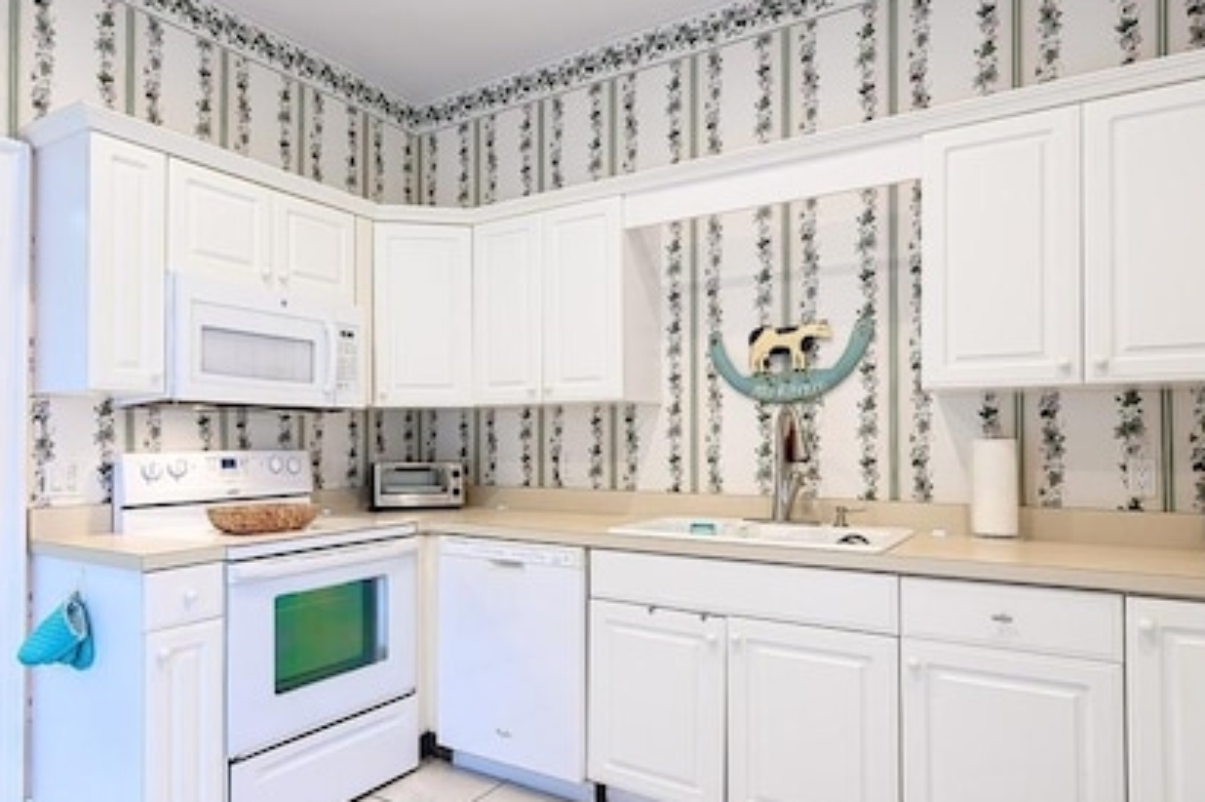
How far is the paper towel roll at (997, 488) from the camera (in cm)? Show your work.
Endpoints: (995, 437), (994, 538)
Actual size: about 29.9 cm
Size in pixels = sqrt((995 - 994)^2 + (538 - 437)^2) = 101 px
Focal length: about 820 px
Depth = focal length * actual size / size in pixels = 820 * 29.9 / 101 = 242.8 cm
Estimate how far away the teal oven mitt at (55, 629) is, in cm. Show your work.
Endpoints: (78, 591), (78, 670)
Actual size: about 21.5 cm
Size in pixels = 670 - 591 = 79 px
Depth = focal length * actual size / size in pixels = 820 * 21.5 / 79 = 223.2 cm
